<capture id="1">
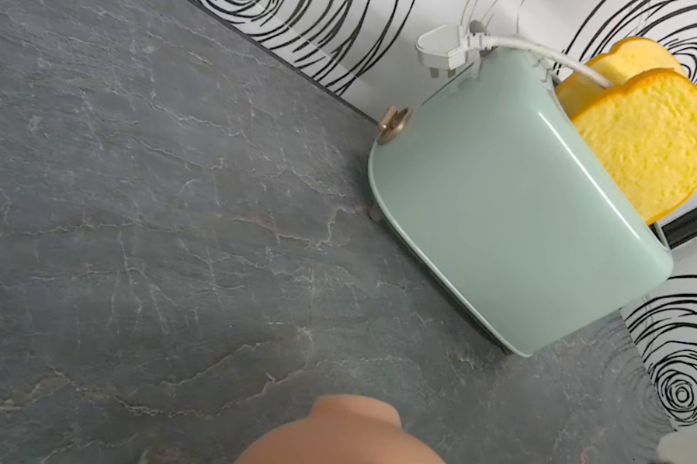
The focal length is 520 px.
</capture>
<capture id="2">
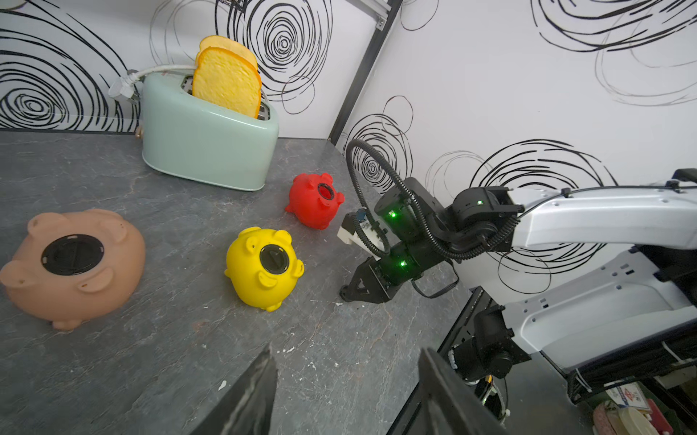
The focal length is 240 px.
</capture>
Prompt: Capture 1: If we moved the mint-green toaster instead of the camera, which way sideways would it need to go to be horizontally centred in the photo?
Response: left

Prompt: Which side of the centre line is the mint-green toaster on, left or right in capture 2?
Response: left

